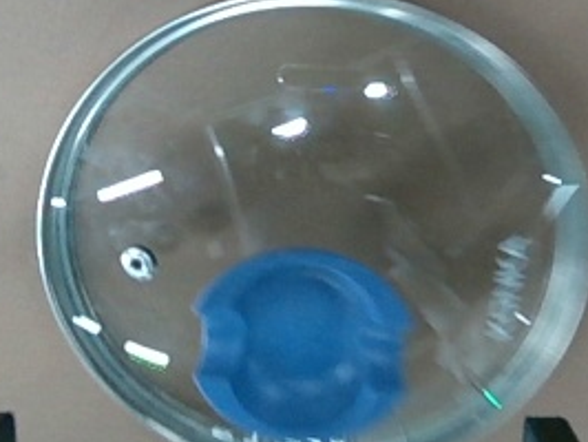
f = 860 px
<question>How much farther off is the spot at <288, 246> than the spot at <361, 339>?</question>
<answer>roughly 5.0 centimetres</answer>
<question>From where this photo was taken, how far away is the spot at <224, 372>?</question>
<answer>roughly 23.4 centimetres</answer>
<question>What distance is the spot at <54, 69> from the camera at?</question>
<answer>roughly 25.2 centimetres</answer>
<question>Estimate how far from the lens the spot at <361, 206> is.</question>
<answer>roughly 26.6 centimetres</answer>
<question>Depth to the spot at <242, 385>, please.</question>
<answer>roughly 23.5 centimetres</answer>
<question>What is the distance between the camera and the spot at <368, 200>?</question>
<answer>roughly 26.5 centimetres</answer>
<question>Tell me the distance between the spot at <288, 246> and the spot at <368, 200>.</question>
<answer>roughly 3.0 centimetres</answer>
